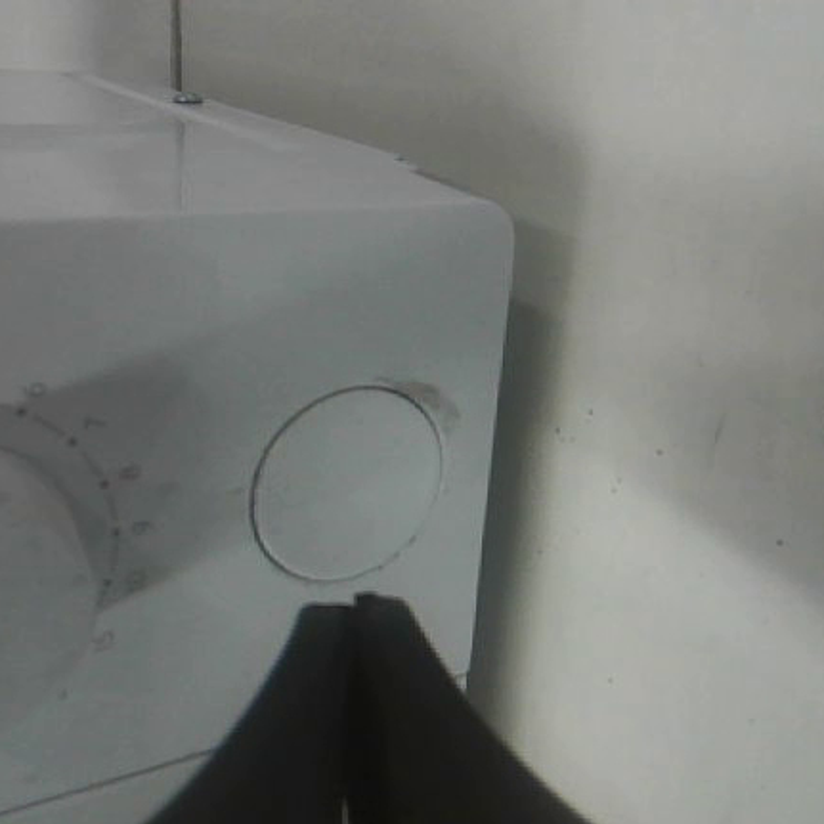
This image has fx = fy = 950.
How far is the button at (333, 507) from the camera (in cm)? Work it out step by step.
True span ≈ 3.7 cm
Edge pixels: (300, 579), (392, 386)
Span in the image = sqrt((392 - 300)^2 + (579 - 386)^2) = 214 px
Depth = focal length * true span / span in the image = 950 * 3.7 / 214 = 16.4 cm
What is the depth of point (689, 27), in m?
0.14
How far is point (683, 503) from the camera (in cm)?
15.4
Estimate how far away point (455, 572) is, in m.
0.18
